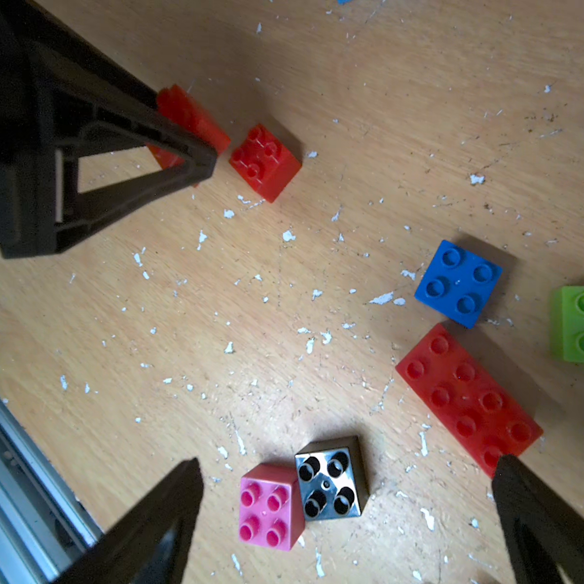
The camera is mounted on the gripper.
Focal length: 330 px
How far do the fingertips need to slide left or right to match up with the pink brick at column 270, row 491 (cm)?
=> Left: 3.7 centimeters
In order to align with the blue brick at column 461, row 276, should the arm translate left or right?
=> Right
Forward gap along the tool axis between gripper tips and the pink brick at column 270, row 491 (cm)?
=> 5.0 centimeters
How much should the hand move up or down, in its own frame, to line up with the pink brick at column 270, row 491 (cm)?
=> Down: 8.2 centimeters
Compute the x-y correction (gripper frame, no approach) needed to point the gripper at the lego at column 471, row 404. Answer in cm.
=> Right: 6.1 centimeters, down: 2.5 centimeters
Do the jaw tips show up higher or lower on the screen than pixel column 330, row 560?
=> Higher
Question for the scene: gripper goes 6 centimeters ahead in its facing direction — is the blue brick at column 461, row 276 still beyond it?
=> Yes
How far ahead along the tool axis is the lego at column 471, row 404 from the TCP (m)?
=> 0.052 meters
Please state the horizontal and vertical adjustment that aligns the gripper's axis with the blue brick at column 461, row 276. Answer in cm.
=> Right: 5.9 centimeters, up: 2.2 centimeters
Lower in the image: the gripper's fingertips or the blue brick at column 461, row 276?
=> The gripper's fingertips
